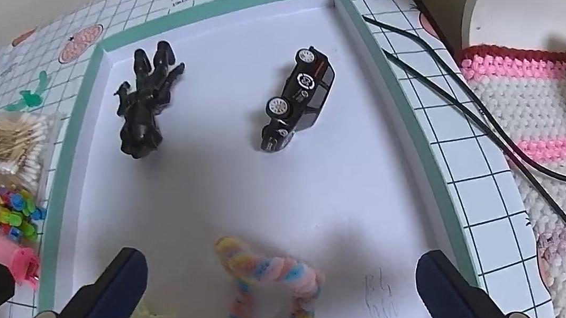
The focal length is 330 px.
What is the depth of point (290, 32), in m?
0.261
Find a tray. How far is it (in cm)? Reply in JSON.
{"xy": [353, 199], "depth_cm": 18.1}
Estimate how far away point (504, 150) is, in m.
0.181
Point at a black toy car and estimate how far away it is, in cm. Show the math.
Pixel: (292, 110)
Edge pixels: (281, 94), (316, 116)
Apparent span = sqrt((316 - 281)**2 + (116 - 94)**2) = 41 px
Actual span ~ 2.4 cm
Distance = focal length * actual span / apparent span = 330 * 2.4 / 41 = 19.3 cm
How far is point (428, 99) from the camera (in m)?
0.212
